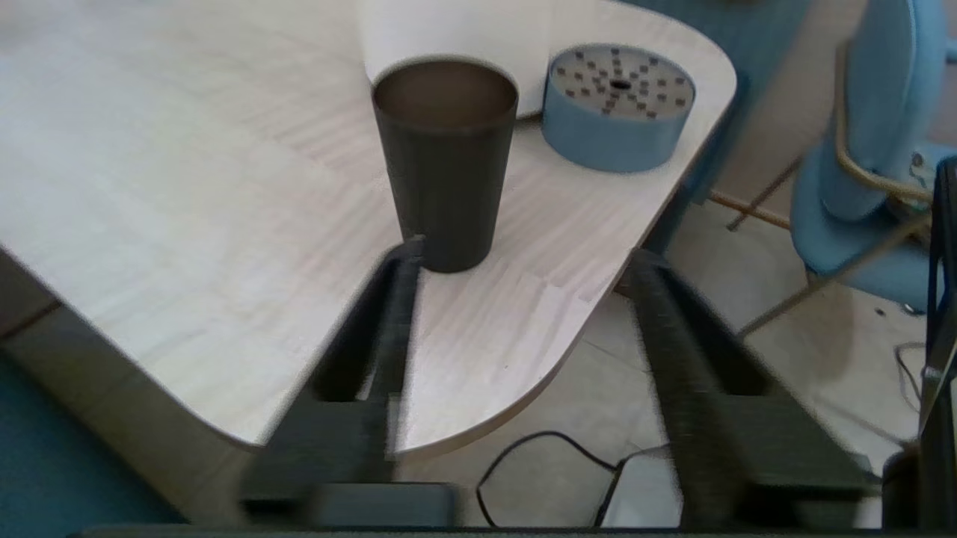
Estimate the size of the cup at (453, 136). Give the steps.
True span ≈ 13.9 cm
Edge pixels: (437, 57), (480, 262)
Span in the image = √((480 − 437)² + (262 − 57)²) = 209 px
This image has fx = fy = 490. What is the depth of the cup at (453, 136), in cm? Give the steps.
Distance = focal length × true span ÷ span in the image = 490 × 13.9 ÷ 209 = 32.6 cm
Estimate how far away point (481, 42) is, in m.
0.393
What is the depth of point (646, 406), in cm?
104.2
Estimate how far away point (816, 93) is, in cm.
114.1
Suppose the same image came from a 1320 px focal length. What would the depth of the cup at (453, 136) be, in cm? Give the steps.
Distance = focal length × true span ÷ span in the image = 1320 × 13.9 ÷ 209 = 87.8 cm
